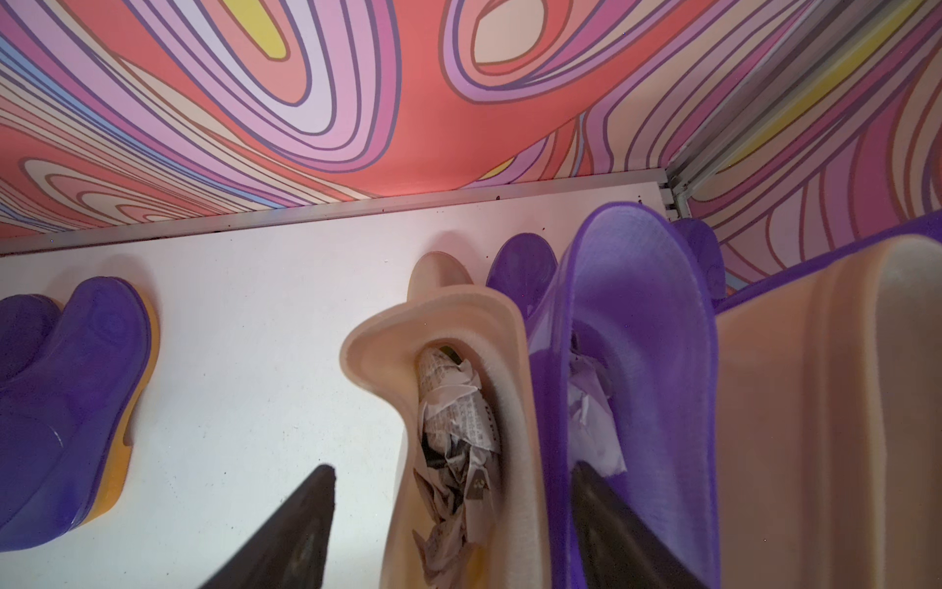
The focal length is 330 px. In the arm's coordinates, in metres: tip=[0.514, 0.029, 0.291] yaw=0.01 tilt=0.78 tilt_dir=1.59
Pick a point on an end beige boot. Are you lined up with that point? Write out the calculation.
End beige boot: pixel (377, 334)
Going straight down, the gripper lands at: (457, 448)
Offset right in the picture ≈ -0.029 m
Offset up in the picture ≈ 0.042 m
Picture right, in the arm's axes = (cos(yaw), sin(yaw)) = (cos(0.01), sin(0.01)) = (1.000, 0.010)
Picture up, in the arm's axes = (-sin(yaw), cos(yaw)) = (-0.010, 1.000)
Move = offset right × picture right + offset up × picture up = -0.029 × (1.000, 0.010) + 0.042 × (-0.010, 1.000) = (-0.029, 0.042) m
Target = tip + move = (0.514, 0.029) + (-0.029, 0.042) = (0.485, 0.071) m
Length of the move = √((-0.029)² + 0.042²) = 0.051 m
Lined up (within 0.02 m)? 0.051 ≥ 0.02, so no
